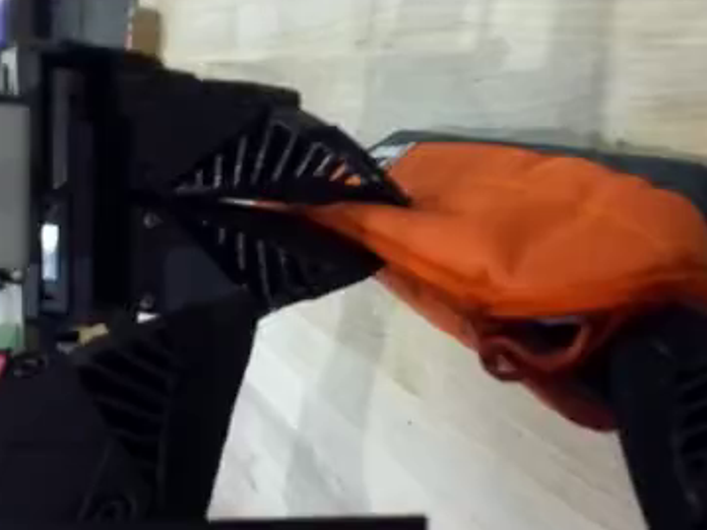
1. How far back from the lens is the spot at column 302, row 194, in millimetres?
The spot at column 302, row 194 has a depth from the camera of 259 millimetres.
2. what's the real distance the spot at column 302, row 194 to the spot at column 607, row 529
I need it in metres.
The spot at column 302, row 194 and the spot at column 607, row 529 sit about 0.173 metres from each other.
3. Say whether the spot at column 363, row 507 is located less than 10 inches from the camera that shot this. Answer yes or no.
No
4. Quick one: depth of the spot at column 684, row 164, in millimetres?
The spot at column 684, row 164 appears at a camera distance of 221 millimetres.
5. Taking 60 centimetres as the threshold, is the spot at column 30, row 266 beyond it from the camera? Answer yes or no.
No
